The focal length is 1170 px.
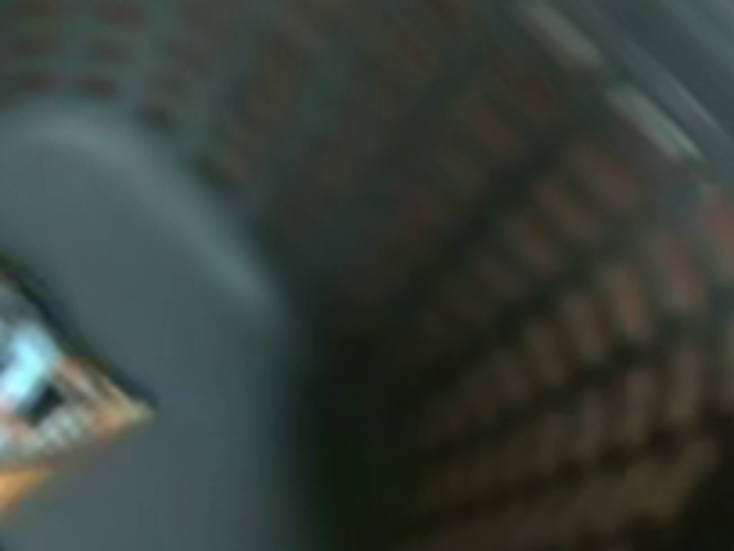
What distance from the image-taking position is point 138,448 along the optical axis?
0.446 metres

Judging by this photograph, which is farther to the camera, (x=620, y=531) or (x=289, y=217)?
(x=289, y=217)

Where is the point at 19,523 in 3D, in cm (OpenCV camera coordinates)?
(-12.1, 8.6, 42.4)

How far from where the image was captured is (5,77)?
1.469 feet

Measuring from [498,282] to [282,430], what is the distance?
12.0cm

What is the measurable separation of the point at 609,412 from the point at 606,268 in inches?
1.68

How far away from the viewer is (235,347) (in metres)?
0.471

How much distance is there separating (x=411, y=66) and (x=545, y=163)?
5.1 centimetres

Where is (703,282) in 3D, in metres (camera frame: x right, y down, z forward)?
(0.091, 0.002, 0.314)

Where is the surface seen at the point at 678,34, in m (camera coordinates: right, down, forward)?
(0.076, -0.059, 0.279)

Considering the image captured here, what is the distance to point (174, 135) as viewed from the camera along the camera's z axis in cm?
47.3

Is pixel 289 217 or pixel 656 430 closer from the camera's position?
pixel 656 430

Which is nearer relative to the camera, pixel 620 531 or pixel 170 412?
pixel 620 531

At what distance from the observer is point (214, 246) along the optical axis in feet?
1.578

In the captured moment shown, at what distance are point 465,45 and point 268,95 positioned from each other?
0.347 ft

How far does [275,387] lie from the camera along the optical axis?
1.541ft

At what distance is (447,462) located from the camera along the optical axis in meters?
0.440

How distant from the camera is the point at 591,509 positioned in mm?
326

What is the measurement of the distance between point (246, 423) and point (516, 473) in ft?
0.392

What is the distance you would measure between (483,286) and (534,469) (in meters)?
0.062

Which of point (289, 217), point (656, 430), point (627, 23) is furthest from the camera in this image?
point (289, 217)

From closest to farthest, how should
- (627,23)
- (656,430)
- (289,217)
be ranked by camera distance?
(627,23), (656,430), (289,217)

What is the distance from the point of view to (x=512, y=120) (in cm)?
33.8
